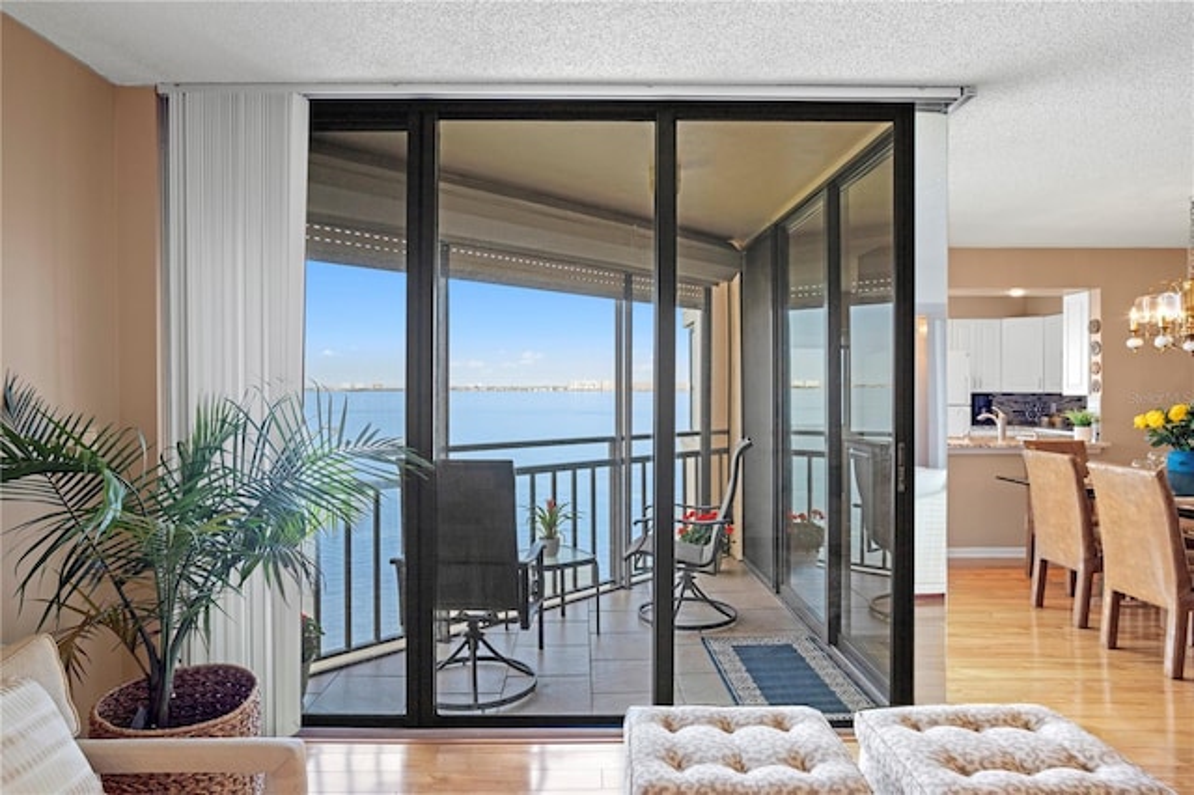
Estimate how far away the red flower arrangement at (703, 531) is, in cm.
341.8
